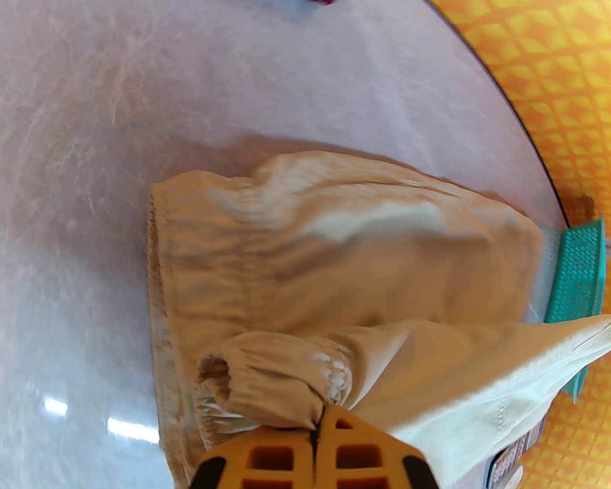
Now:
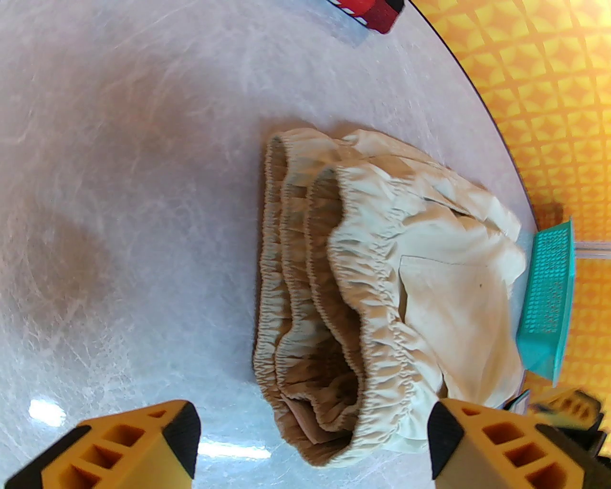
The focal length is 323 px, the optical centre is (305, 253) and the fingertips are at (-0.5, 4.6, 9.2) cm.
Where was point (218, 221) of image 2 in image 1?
[86, 282]
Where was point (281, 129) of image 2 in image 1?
[159, 160]
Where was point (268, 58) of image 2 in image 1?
[148, 70]
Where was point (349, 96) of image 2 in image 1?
[271, 92]
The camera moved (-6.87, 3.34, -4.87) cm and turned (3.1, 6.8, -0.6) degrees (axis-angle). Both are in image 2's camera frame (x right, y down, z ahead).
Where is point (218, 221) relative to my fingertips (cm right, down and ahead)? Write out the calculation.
Same point in image 1: (86, 282)
Lens distortion: too large to triangulate
Depth by eye ≈ 15.2 cm
Right of the camera = (x - centre x) · depth / focal length = (218 - 305) · 15.2 / 323 = -4.1 cm
Down from the camera = (y - centre y) · depth / focal length = (221 - 253) · 15.2 / 323 = -1.5 cm
From the fingertips = (right, down, depth) - fingertips = (-4.1, -1.5, 15.2) - (-0.5, 4.6, 9.2) = (-3.6, -6.1, 6.0) cm
Would the fingertips close on that exact spot? no
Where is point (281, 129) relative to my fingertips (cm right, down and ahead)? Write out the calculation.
Same point in image 1: (159, 160)
Lens distortion: too large to triangulate
Depth by eye ≈ 17.4 cm
Right of the camera ≈ -1.4 cm
Down from the camera ≈ -7.1 cm
From the fingertips = (right, down, depth) - fingertips = (-1.4, -7.1, 17.4) - (-0.5, 4.6, 9.2) = (-0.9, -11.7, 8.2) cm
Would the fingertips close on that exact spot? no
